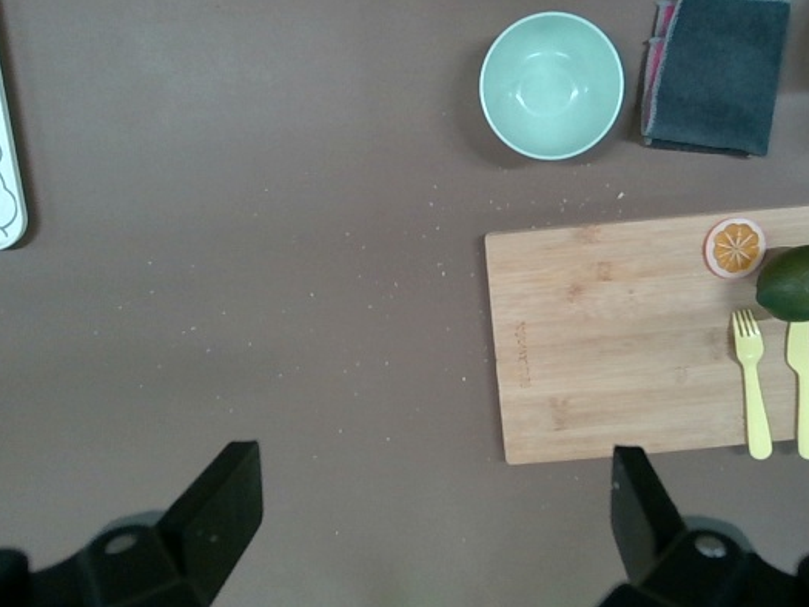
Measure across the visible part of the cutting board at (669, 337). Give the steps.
Real size ≈ 23.6 cm
Edge pixels: (658, 219), (680, 449)
Size in the image = √((680 − 658)² + (449 − 219)²) = 231 px
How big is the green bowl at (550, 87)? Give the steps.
Real size ≈ 12.2 cm
Edge pixels: (551, 13), (551, 159)
Size in the image = 159 − 13 = 146 px
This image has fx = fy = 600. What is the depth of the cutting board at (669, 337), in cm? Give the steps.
Distance = focal length × real size / size in the image = 600 × 23.6 / 231 = 61.3 cm
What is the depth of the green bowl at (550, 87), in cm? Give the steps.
Distance = focal length × real size / size in the image = 600 × 12.2 / 146 = 50.1 cm
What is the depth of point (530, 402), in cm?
59.0
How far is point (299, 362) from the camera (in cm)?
60.0
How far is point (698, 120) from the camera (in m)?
0.53
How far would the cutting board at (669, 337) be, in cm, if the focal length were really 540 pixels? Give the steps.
Distance = focal length × real size / size in the image = 540 × 23.6 / 231 = 55.2 cm
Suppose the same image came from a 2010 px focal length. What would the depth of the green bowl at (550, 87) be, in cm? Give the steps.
Distance = focal length × real size / size in the image = 2010 × 12.2 / 146 = 168.0 cm
